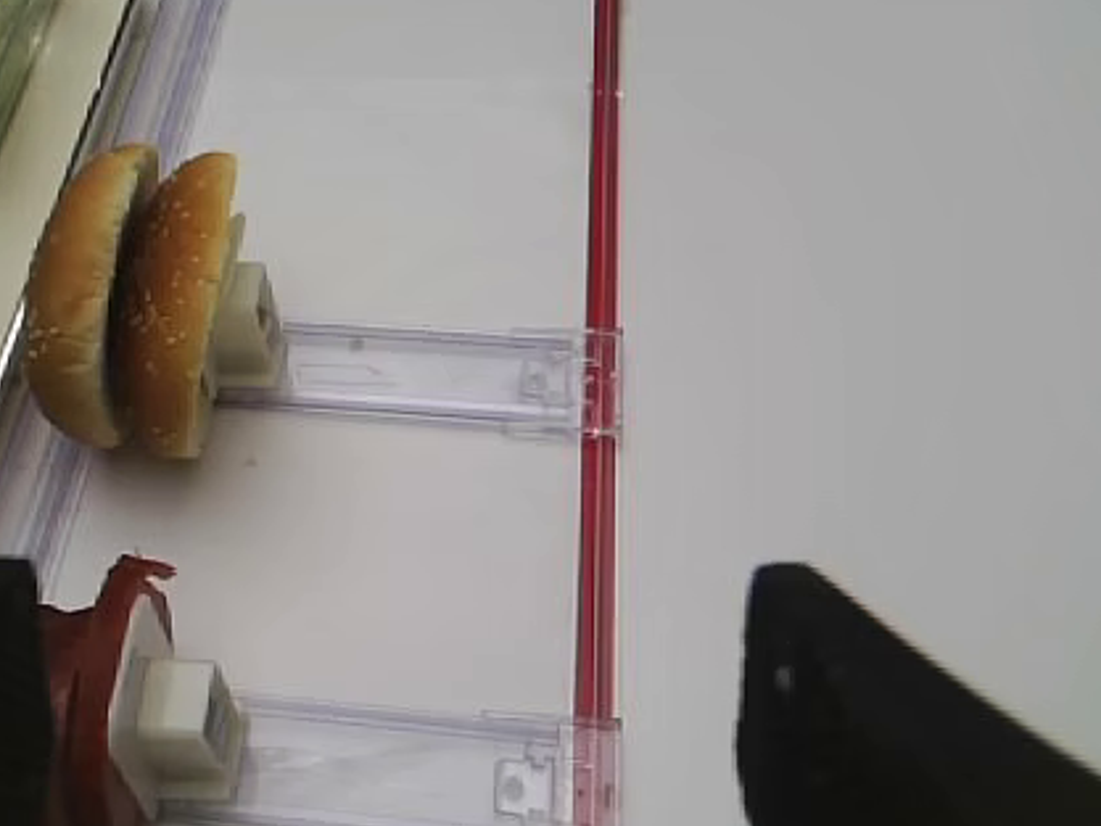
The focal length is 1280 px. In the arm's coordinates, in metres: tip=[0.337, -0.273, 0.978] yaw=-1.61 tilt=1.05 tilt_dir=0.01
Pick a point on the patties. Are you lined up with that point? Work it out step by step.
Patties: pixel (85, 724)
Going straight down, the gripper lands: below the image
Error right in the image ~ -0.081 m
Error up in the image ~ 0.057 m
Image right, in the arm's axes = (cos(yaw), sin(yaw)) = (cos(-1.61), sin(-1.61)) = (-0.039, -0.999)
Image up, in the arm's axes = (-sin(yaw), cos(yaw)) = (0.999, -0.039)
Move = error right * image right + error up * image up = -0.081 * (-0.039, -0.999) + 0.057 * (0.999, -0.039) = (0.060, 0.079) m
New position = tip + move = (0.337, -0.273) + (0.060, 0.079) = (0.397, -0.194) m
Distance to move = sqrt(0.060**2 + 0.079**2) = 0.099 m
Lined up (within 0.02 m)? 0.099 >= 0.02, so no
